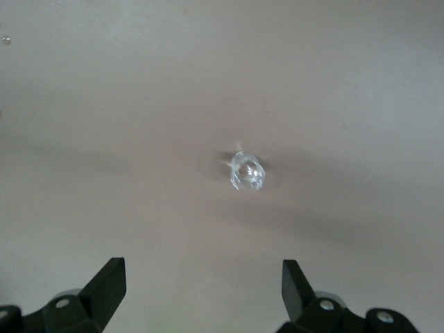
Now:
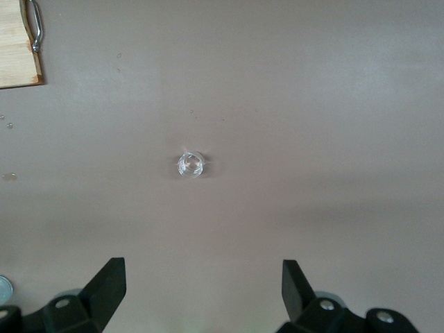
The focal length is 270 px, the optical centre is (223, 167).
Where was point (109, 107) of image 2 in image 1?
[157, 61]
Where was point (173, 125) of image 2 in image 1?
[234, 111]
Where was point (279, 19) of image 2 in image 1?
[427, 15]
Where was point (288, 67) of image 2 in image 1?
[407, 85]
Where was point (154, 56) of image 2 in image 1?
[242, 10]
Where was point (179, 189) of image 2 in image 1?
[214, 192]
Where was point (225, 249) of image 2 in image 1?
[244, 273]
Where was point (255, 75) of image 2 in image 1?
[363, 81]
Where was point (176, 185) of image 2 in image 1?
[212, 187]
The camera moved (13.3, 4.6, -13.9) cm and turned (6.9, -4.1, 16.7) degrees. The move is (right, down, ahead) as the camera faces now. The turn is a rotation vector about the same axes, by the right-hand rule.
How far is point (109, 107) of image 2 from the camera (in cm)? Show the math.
Same point in image 1: (157, 61)
Lens distortion: small
With the camera's turn undone = (157, 61) rotated by (-6.9, 4.1, -16.7) degrees = (157, 117)
Shift in x = 157 - 109 = 48 px
Pixels from centre = 157 - 223 = -66 px
Depth = (focal length · move right - pixels from centre · move ahead) / shift = (270 · 13.3 - (-66) · (-13.9)) / 48 = (3591 - 917.4) / 48 = 2673.6 / 48 = 55.7 cm
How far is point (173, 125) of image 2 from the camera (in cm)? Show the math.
Same point in image 1: (234, 111)
Lens distortion: small
With the camera's turn undone = (234, 111) rotated by (-6.9, 4.1, -16.7) degrees = (241, 140)
Shift in x = 241 - 173 = 68 px
Pixels from centre = 241 - 223 = 18 px
Depth = (focal length · move right - pixels from centre · move ahead) / shift = (270 · 13.3 - 18 · (-13.9)) / 68 = (3591 - (-250.2)) / 68 = 3841.2 / 68 = 56.5 cm
